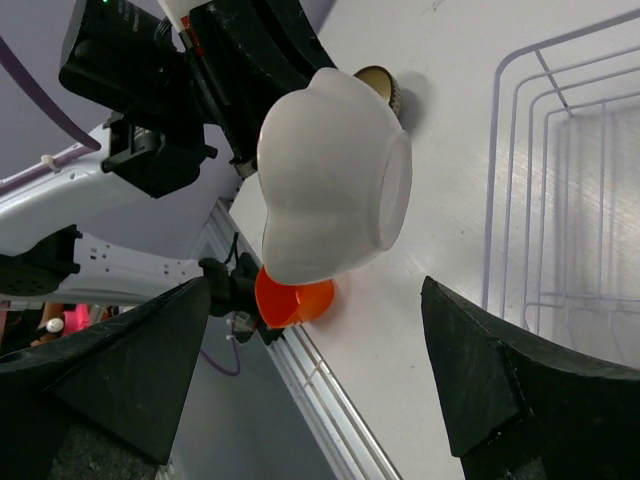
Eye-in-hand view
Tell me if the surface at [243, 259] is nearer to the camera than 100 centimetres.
yes
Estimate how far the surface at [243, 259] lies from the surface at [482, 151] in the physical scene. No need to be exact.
50 centimetres
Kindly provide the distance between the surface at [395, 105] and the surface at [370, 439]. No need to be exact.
45 centimetres
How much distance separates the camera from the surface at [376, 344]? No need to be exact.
54 centimetres
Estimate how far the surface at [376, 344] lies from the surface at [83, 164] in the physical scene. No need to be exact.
40 centimetres
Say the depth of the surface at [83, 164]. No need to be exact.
34 centimetres
